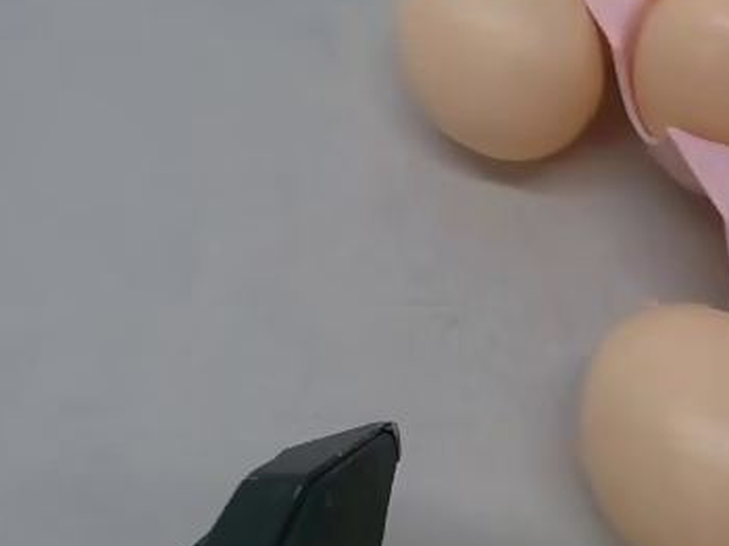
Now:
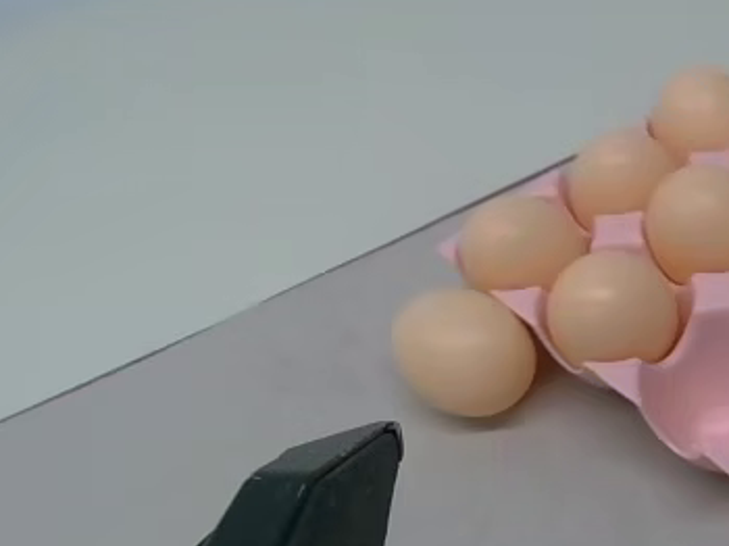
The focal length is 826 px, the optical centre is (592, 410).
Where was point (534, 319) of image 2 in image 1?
[618, 38]
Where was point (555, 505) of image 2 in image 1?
[548, 324]
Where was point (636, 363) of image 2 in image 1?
out of view
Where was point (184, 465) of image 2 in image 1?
[59, 77]
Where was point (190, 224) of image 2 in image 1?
out of view
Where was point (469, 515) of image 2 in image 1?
[422, 294]
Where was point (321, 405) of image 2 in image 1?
[281, 63]
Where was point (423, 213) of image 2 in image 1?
out of view
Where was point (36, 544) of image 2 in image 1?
out of view
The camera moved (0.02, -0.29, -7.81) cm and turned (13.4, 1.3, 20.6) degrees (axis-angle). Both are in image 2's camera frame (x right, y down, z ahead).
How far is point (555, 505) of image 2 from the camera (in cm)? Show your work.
Same point in image 1: (548, 324)
Lens distortion: small
Corrected for the turn = (548, 324) rotated by (-13.4, -1.3, -20.6) degrees = (536, 539)
Shift in y = 539 - 505 = 34 px
Pixels from centre = 539 - 410 = 129 px
Depth = (focal length × move down - pixels from centre × move ahead) / shift = (826 × (-0.29) - 129 × (-7.81)) / 34 = (-239.54 - (-1007.49)) / 34 = 767.95 / 34 = 22.6 cm
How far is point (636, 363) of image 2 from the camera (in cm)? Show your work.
Same point in image 1: out of view, so can't triangulate
Depth by eye ≈ 22.5 cm
